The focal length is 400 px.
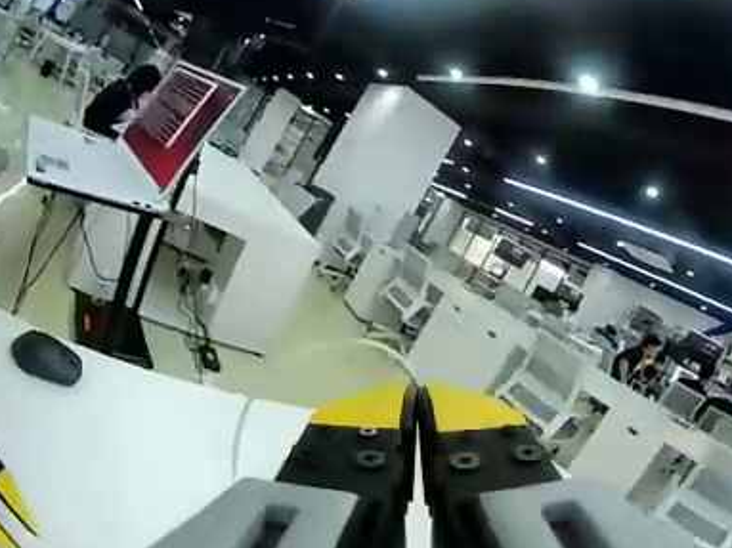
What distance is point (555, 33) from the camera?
7.762 feet

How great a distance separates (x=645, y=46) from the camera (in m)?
1.871

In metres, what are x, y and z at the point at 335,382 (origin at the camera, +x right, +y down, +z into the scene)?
(-0.200, 0.685, 2.473)

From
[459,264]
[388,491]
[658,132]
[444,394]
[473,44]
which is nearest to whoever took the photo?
[388,491]

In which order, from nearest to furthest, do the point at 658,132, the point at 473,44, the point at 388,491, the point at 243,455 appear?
the point at 388,491
the point at 243,455
the point at 658,132
the point at 473,44

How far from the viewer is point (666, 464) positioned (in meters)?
1.574

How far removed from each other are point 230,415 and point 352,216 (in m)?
4.123

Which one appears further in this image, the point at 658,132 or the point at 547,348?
the point at 658,132

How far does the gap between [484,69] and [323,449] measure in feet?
13.534

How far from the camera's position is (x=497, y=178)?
5071 mm

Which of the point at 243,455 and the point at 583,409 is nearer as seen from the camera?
the point at 243,455

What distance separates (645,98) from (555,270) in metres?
3.207

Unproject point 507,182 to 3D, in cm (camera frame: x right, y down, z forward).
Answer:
(186.1, -119.1, 499.6)

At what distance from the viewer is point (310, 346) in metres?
2.809

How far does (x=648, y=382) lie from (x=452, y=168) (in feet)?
12.490

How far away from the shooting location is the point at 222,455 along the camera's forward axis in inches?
18.28

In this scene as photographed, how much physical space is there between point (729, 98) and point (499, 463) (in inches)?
119.92

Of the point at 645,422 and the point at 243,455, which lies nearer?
the point at 243,455

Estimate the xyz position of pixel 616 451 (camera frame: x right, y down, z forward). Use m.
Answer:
(1.276, 1.018, 1.711)

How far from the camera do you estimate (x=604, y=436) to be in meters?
1.818

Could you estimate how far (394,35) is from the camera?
3.839 metres

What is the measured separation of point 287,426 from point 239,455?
0.129 meters

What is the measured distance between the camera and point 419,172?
495.9 cm
